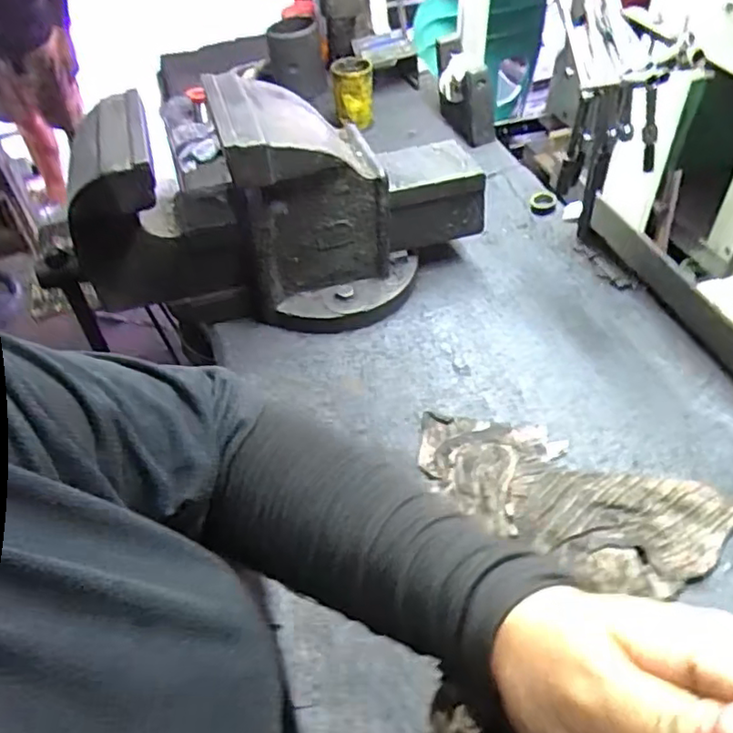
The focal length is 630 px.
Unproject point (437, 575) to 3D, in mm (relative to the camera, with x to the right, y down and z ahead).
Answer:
(29, 84, 254)

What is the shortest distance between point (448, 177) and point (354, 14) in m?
0.675

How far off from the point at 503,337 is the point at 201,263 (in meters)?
0.404

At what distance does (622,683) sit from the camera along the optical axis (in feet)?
0.564

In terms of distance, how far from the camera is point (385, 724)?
0.526m

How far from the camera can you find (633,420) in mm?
735

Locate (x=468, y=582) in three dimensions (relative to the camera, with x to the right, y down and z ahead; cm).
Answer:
(4.0, 8.4, 24.5)

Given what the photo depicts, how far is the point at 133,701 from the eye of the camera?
0.231 m

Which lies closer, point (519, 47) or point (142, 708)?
point (142, 708)

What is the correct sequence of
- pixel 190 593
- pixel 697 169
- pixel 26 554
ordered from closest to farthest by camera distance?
1. pixel 26 554
2. pixel 190 593
3. pixel 697 169

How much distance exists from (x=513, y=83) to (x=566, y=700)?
2338 millimetres

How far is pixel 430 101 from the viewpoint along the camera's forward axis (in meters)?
1.300

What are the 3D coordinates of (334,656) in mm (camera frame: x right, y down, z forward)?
(-29, 261, 566)

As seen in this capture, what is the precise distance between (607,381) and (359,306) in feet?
1.082

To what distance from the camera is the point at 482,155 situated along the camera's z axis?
1199 millimetres

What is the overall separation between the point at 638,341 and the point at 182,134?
40.23 inches

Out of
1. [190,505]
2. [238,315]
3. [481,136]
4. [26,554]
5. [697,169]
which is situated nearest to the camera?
[26,554]

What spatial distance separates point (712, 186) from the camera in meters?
1.367

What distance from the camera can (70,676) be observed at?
0.215m

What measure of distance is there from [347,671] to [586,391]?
0.434m

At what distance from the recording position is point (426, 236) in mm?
899

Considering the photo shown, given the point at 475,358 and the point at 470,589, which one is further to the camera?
the point at 475,358

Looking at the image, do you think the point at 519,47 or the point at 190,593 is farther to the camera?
the point at 519,47
